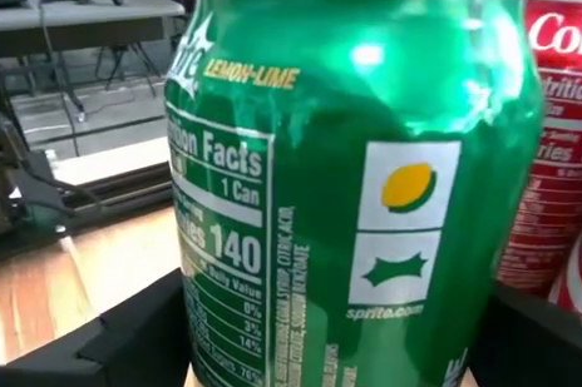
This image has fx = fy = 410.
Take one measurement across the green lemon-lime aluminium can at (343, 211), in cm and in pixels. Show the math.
Actual span ≈ 6.0 cm
Edge pixels: (176, 211), (516, 211)
Span in pixels = 516 − 176 = 340 px
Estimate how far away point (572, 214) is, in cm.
10.5
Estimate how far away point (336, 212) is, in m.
0.060
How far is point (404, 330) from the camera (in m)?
0.069
